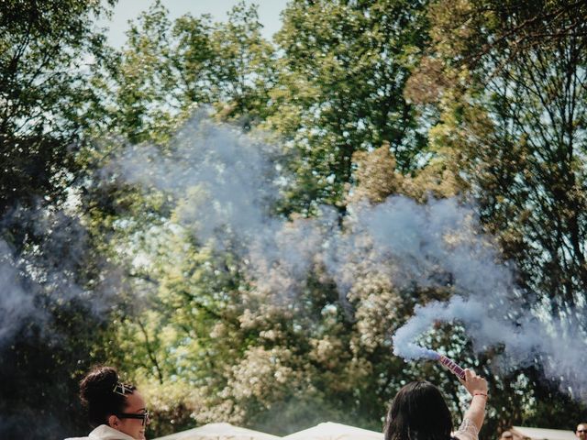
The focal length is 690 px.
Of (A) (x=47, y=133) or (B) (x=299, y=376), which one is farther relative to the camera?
(A) (x=47, y=133)

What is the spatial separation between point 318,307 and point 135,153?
22.9ft

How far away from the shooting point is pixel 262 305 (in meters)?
16.2

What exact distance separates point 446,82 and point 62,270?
9905 millimetres

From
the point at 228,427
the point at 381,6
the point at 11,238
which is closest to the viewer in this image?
the point at 228,427

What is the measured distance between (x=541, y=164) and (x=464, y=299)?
2.95m

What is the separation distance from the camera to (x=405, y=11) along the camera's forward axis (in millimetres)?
19875

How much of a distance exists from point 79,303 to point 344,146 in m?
8.11

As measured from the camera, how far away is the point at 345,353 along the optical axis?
15.3 meters

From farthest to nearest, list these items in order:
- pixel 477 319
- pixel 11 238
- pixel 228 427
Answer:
1. pixel 11 238
2. pixel 477 319
3. pixel 228 427

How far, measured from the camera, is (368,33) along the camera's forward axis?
19.7 meters

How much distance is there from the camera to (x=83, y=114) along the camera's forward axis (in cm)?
1939

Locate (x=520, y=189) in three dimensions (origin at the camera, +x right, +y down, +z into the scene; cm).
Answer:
(433, -59, 1324)

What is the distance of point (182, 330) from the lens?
25.0 metres

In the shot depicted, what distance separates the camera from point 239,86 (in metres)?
21.6

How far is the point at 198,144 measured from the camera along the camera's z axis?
19.2 meters

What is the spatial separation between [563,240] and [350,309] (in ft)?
16.7

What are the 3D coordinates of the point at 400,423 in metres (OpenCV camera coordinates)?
(0.39, 0.73, 2.51)

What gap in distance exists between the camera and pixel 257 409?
15719 mm

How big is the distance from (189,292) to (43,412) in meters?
6.85

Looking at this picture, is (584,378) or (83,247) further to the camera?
(83,247)

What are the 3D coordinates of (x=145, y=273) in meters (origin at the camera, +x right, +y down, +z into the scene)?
(-4.58, 1.66, 21.45)

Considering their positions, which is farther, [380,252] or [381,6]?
[381,6]
